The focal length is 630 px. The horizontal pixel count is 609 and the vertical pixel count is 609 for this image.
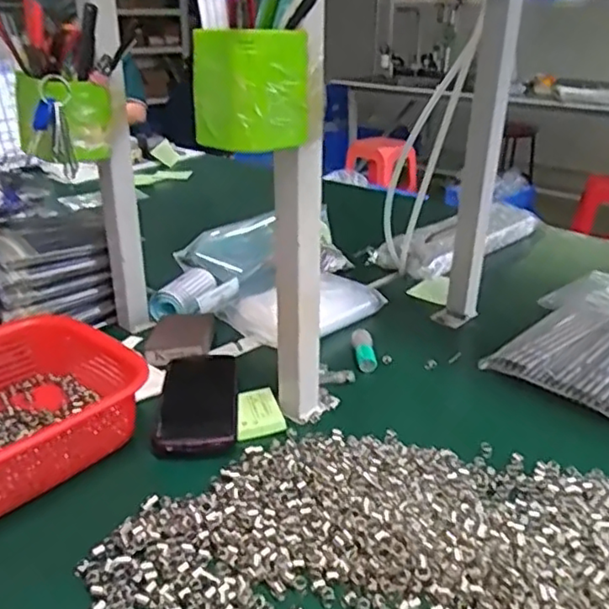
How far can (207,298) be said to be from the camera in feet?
2.770

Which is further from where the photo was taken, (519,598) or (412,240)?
(412,240)

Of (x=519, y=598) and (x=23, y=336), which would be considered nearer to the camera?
(x=519, y=598)

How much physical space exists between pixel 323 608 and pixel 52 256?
0.531 m

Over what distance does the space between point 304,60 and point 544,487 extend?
0.407 meters

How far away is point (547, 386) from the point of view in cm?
69.7

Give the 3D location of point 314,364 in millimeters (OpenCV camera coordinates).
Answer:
(10, 60, 626)

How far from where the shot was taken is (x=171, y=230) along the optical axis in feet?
5.903

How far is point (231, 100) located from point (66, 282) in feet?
1.413

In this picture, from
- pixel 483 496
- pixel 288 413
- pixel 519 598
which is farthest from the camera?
pixel 288 413

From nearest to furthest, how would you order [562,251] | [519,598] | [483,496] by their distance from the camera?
[519,598], [483,496], [562,251]

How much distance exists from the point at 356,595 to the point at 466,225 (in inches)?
20.46

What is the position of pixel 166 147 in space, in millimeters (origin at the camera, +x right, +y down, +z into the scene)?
(-425, -482, 1944)

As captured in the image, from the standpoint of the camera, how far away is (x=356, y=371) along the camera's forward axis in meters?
0.733

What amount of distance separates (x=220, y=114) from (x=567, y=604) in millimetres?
416

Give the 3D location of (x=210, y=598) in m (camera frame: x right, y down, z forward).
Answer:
(-0.066, 0.206, 0.434)

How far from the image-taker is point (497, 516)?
506mm

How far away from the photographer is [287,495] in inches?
20.28

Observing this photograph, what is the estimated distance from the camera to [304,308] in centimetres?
59.4

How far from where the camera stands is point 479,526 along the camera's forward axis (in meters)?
0.483

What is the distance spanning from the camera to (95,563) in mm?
461

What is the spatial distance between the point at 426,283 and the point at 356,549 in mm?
588

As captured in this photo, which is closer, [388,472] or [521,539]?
[521,539]
